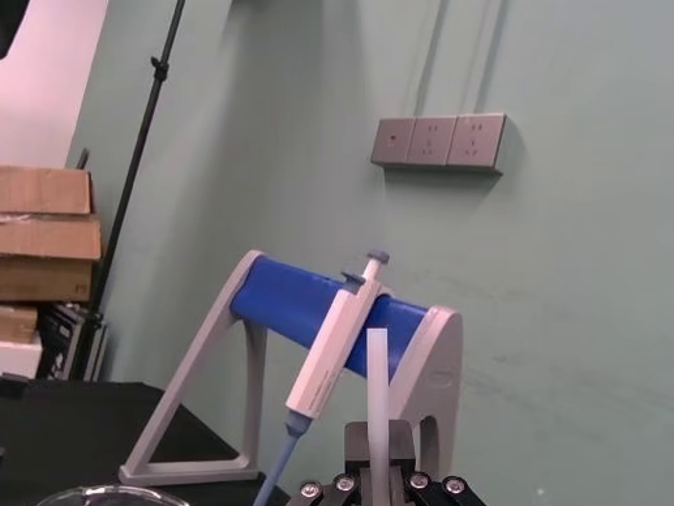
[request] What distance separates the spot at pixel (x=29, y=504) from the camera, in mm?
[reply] Estimated at 468 millimeters.
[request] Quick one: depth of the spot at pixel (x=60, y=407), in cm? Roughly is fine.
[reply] I'd say 69 centimeters.
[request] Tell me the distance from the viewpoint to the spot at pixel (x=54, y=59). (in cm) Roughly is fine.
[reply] About 243 centimeters from the camera.
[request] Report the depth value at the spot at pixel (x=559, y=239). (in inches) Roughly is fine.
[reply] 28 inches.
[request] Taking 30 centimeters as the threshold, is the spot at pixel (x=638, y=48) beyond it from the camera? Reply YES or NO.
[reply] YES
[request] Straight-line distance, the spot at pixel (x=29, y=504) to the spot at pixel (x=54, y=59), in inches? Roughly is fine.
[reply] I'd say 99 inches.
